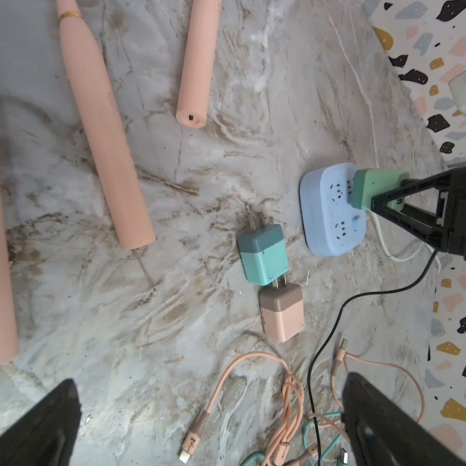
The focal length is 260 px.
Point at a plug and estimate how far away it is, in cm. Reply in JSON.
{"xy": [282, 305], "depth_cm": 25.2}
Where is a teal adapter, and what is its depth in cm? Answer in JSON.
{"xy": [261, 243], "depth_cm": 23.5}
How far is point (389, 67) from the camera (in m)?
0.450
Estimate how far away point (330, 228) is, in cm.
29.0
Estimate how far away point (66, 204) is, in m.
0.168
